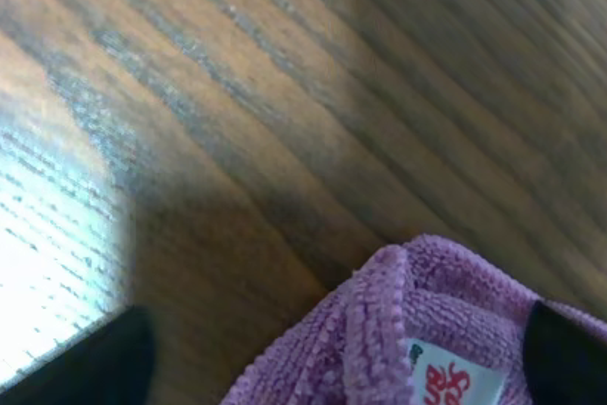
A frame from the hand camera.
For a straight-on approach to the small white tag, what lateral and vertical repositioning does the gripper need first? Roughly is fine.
Roughly 0.03 m right and 0.02 m down.
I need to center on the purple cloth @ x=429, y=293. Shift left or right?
Right, I think.
